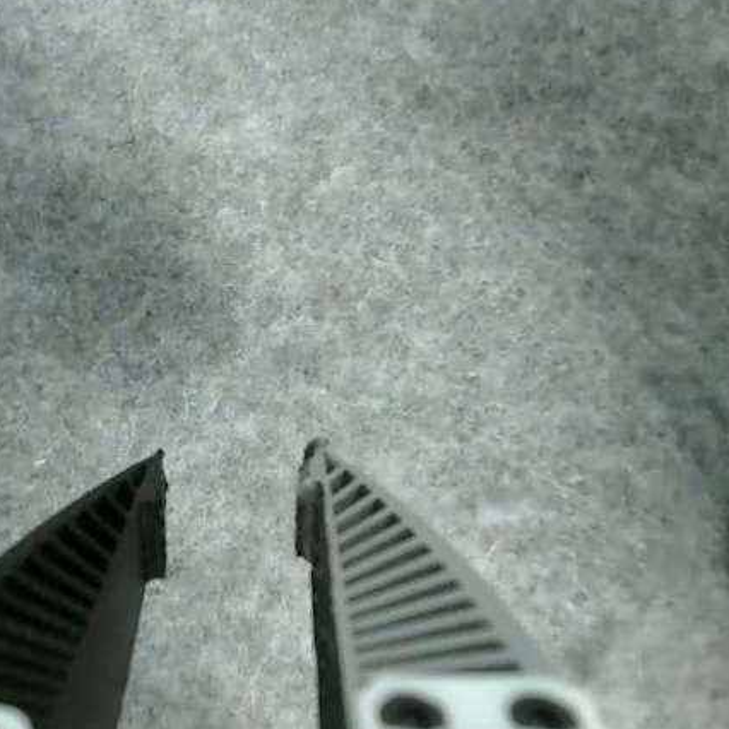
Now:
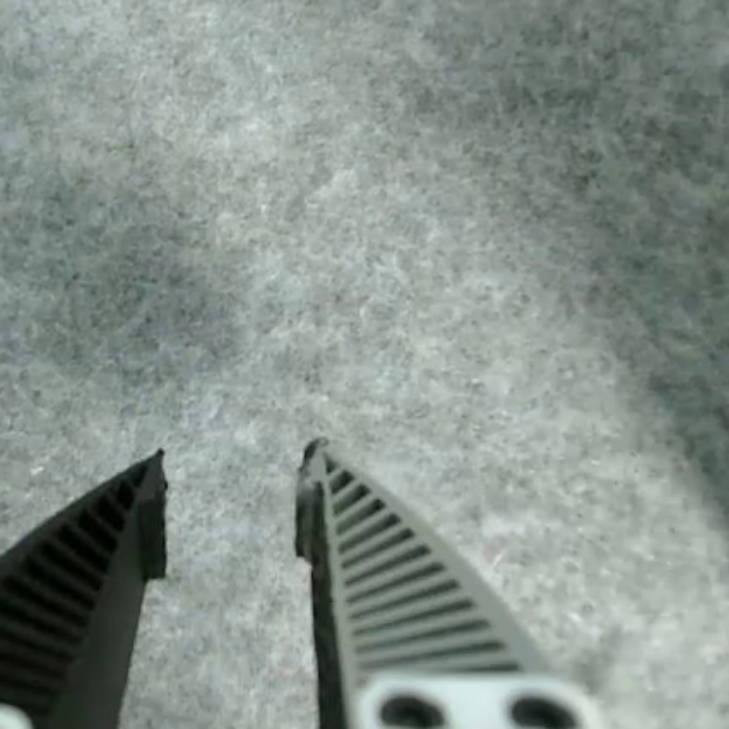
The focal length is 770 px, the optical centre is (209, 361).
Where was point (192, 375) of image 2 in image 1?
[192, 368]
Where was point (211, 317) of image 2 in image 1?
[211, 311]
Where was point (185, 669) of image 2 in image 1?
[186, 657]
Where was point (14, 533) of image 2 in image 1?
[17, 524]
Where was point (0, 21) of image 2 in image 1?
[2, 18]
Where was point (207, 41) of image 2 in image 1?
[207, 38]
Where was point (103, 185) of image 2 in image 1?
[104, 181]
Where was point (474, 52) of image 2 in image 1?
[471, 49]
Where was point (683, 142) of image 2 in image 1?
[677, 139]
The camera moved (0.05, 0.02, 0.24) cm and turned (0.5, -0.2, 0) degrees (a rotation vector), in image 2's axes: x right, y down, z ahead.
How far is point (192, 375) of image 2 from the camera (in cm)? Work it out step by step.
Match in image 1: (192, 368)
Lens distortion: small
Corrected for the turn = (192, 368) rotated by (-0.5, 0.2, 0) degrees = (195, 375)
Disparity in x = 195 - 192 = 3 px, too small to triangulate
Depth by eye ≈ 16.8 cm
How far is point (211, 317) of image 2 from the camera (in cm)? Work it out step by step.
Match in image 1: (211, 311)
Lens distortion: small
Corrected for the turn = (211, 311) rotated by (-0.5, 0.2, 0) degrees = (214, 318)
Disparity in x = 214 - 211 = 3 px, too small to triangulate
Depth by eye ≈ 16.7 cm
